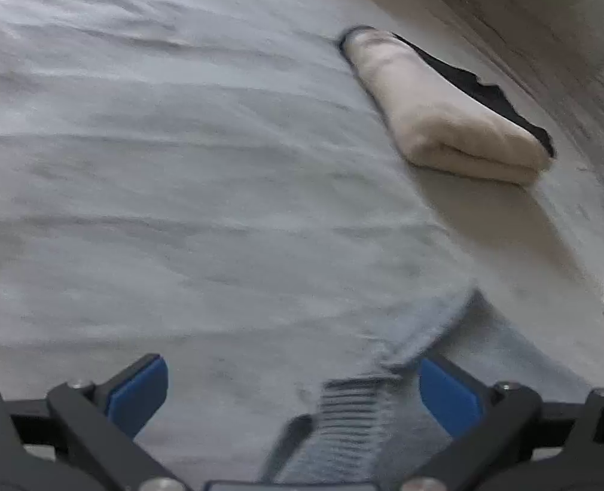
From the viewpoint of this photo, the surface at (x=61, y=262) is 17.4 cm away.
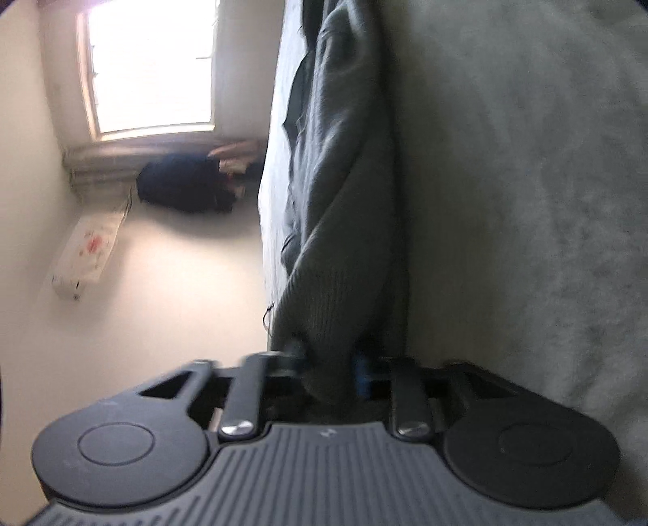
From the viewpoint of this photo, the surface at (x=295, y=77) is 36.6 cm away.
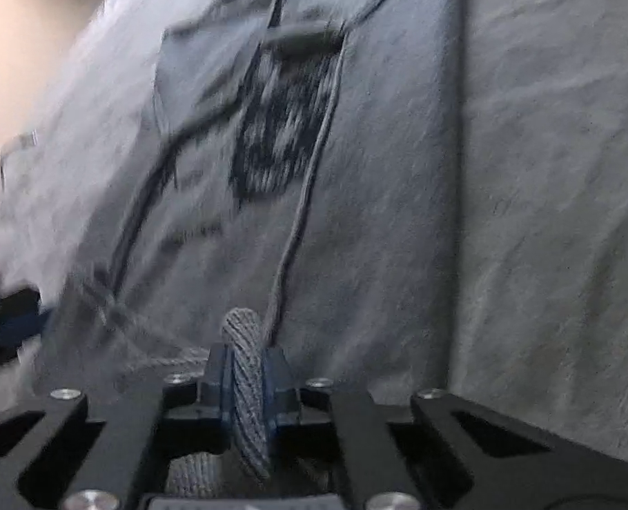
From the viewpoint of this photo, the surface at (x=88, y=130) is 61.6 cm away.
